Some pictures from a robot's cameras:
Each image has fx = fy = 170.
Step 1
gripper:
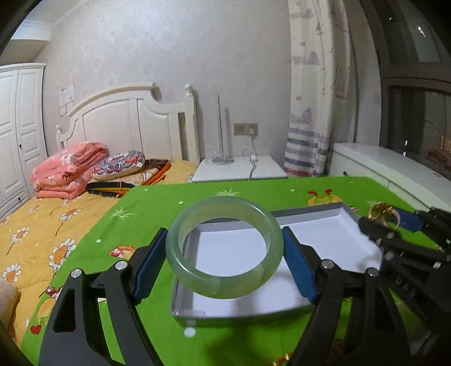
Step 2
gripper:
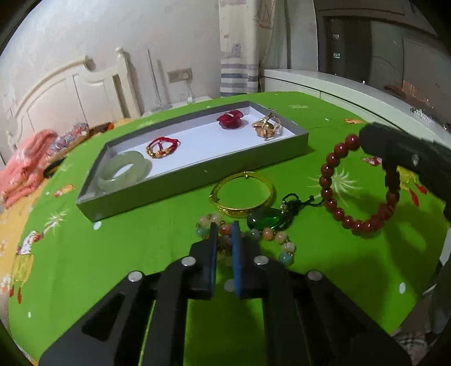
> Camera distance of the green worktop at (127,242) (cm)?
Approx. 13.8 centimeters.
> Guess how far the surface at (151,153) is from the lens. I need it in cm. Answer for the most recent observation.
Approx. 23.8 centimeters.
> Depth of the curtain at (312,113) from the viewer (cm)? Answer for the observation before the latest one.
Approx. 81.0 centimeters.
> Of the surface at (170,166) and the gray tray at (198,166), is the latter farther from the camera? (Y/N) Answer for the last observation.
N.
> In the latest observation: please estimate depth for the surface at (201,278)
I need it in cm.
Approx. 6.8 centimeters.
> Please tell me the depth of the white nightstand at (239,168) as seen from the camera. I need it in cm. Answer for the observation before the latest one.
Approx. 100.6 centimeters.
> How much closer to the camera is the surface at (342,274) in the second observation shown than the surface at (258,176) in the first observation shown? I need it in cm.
79.6 centimeters.
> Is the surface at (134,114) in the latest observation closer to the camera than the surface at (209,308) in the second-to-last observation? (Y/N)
N.
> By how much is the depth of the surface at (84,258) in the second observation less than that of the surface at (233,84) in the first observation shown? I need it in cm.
93.3 centimeters.
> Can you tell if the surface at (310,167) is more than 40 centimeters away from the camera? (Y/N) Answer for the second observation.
N.
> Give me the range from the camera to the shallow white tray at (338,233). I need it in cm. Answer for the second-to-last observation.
Approx. 24.2 centimeters.
